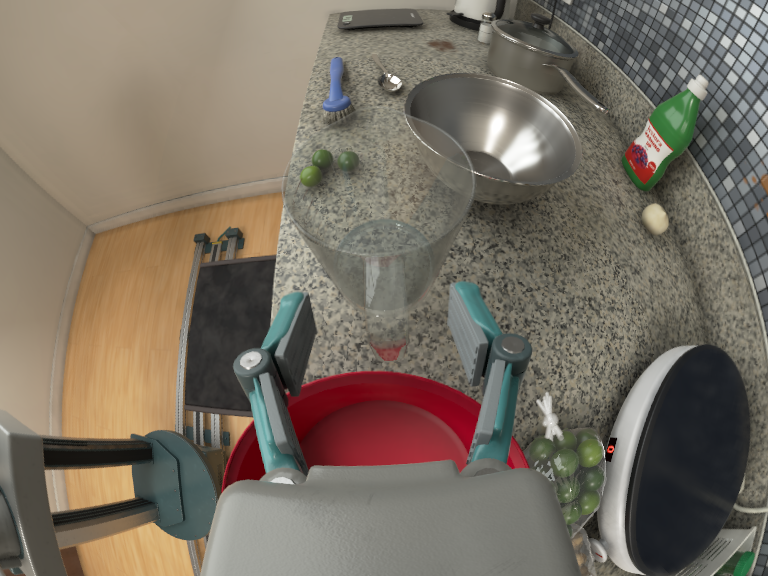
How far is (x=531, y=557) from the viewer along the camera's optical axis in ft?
0.10

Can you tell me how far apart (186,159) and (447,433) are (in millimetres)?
1532

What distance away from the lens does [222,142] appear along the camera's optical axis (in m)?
1.09

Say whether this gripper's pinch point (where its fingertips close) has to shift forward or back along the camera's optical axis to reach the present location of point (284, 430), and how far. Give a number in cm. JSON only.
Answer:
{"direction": "back", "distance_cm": 6.2}

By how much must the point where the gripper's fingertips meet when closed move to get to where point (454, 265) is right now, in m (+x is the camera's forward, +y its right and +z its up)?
(0.170, 0.075, 0.038)

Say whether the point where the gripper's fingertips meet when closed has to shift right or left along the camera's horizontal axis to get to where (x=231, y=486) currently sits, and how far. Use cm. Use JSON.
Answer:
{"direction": "left", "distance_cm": 3.0}

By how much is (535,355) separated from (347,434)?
0.641 ft

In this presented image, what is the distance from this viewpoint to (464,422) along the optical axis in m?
0.19

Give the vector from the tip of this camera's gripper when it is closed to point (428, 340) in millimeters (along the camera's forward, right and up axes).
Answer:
(142, 43, -35)

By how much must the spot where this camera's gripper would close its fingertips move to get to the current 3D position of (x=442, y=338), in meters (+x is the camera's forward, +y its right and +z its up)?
(0.142, 0.057, -0.033)

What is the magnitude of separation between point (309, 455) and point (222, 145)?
52.91 inches

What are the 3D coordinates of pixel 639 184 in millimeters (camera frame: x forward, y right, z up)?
(340, 414, 168)

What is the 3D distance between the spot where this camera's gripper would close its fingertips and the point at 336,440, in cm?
16.7

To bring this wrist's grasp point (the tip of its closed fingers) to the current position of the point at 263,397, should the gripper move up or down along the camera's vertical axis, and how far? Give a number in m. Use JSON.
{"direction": "down", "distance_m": 0.019}

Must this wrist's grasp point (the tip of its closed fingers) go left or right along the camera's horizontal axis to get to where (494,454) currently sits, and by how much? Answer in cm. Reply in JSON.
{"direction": "right", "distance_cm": 3.2}

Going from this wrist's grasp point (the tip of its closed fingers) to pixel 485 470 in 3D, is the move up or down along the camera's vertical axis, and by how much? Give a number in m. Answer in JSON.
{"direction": "down", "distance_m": 0.027}

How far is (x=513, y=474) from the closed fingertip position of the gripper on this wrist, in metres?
0.10

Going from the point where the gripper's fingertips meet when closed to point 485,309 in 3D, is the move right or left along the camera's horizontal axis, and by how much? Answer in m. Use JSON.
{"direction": "right", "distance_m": 0.043}

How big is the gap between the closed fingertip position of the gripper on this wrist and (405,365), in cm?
14.7

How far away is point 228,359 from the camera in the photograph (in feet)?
2.20
